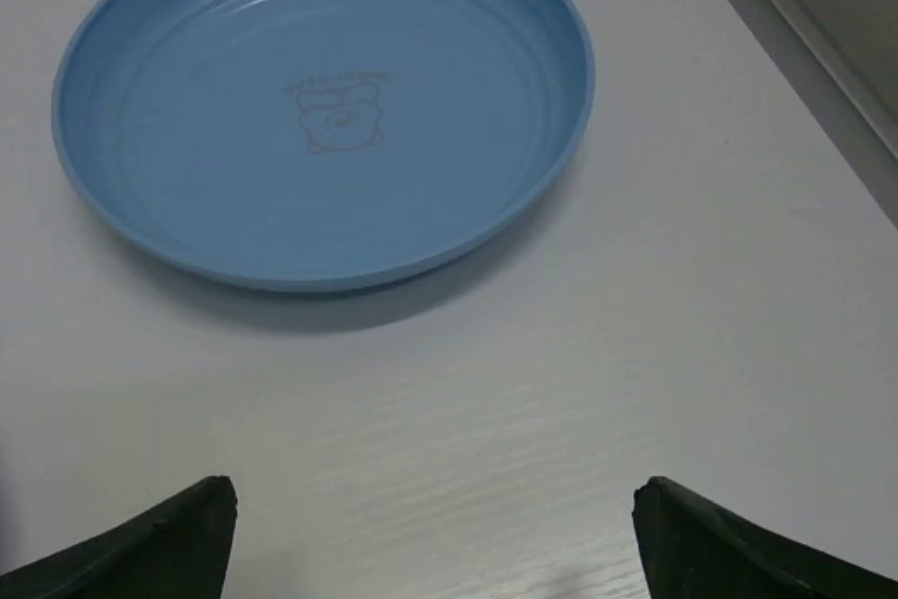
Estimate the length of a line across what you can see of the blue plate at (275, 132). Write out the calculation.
True span ≈ 18.6 cm
Edge pixels: (55, 134), (581, 134)
Span in pixels = 581 − 55 = 526 px
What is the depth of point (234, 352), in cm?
22.6
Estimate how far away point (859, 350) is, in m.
0.227
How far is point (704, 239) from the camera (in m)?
0.247
